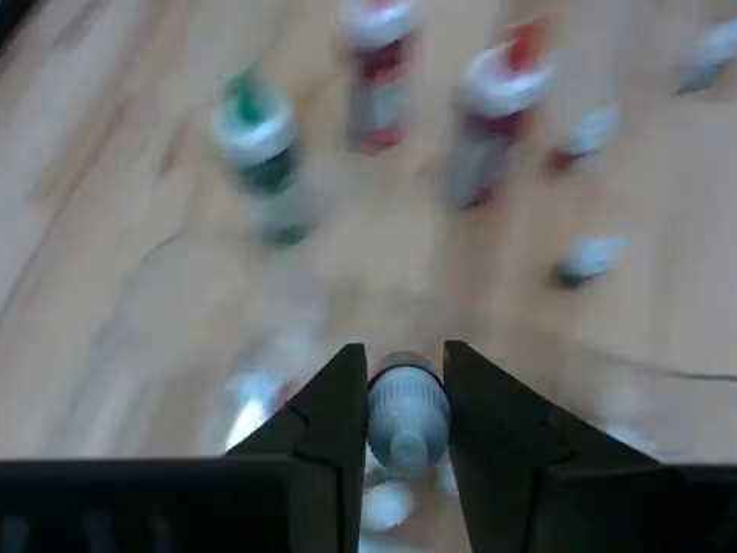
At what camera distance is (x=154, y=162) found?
311mm

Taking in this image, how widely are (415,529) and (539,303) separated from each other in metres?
0.138

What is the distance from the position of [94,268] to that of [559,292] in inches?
10.56

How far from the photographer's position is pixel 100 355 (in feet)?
0.876

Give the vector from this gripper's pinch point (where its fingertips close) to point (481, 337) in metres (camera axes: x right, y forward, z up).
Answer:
(0.053, 0.165, -0.013)

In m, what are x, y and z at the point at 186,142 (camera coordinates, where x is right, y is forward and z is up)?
(-0.116, 0.317, 0.086)

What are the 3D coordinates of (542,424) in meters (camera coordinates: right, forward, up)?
(0.024, 0.069, -0.021)

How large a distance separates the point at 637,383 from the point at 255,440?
260mm

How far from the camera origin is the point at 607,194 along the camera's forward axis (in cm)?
31.0

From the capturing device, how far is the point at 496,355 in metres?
0.271

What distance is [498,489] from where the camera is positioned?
7.4 cm

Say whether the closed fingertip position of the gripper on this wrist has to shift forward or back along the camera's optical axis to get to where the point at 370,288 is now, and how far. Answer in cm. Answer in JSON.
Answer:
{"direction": "forward", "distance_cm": 17.4}

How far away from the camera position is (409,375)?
0.097m

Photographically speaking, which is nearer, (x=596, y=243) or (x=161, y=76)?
(x=596, y=243)

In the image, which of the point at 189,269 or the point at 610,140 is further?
the point at 610,140

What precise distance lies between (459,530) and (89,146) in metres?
0.312

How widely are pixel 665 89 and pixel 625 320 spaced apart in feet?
0.571

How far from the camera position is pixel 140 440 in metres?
0.252

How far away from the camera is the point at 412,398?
0.308 feet

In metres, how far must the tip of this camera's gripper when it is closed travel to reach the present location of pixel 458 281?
0.183

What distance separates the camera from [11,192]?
0.988 feet

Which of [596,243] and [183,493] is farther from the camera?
[596,243]

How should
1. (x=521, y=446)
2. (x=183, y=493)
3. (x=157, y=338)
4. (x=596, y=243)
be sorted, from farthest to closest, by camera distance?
(x=157, y=338) > (x=596, y=243) > (x=521, y=446) > (x=183, y=493)

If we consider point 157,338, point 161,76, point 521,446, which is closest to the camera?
point 521,446

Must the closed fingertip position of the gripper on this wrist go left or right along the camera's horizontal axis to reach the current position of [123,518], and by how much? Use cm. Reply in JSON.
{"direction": "left", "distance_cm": 2.7}

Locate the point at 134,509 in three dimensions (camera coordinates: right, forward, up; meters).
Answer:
(-0.017, 0.035, -0.017)

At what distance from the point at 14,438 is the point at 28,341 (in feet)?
0.168
